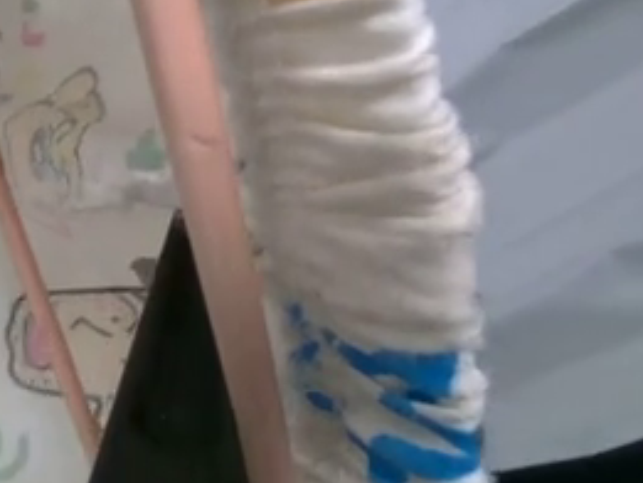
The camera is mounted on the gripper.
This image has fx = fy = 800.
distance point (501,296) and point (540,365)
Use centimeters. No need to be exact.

Close to 14 centimeters.

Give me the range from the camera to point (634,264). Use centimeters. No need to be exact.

138 centimeters or so.

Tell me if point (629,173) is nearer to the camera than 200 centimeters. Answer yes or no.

yes

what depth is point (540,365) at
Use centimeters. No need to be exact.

Roughly 146 centimeters from the viewpoint.

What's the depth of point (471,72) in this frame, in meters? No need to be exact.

Estimated at 1.52 meters.

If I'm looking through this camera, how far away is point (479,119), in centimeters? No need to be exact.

That's 154 centimeters.

